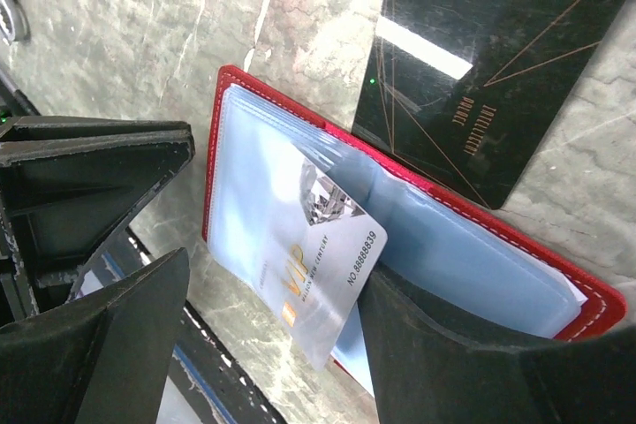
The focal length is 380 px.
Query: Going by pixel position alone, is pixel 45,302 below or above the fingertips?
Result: Below.
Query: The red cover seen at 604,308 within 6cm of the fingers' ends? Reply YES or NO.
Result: NO.
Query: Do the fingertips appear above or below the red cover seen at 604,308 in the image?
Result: Above.
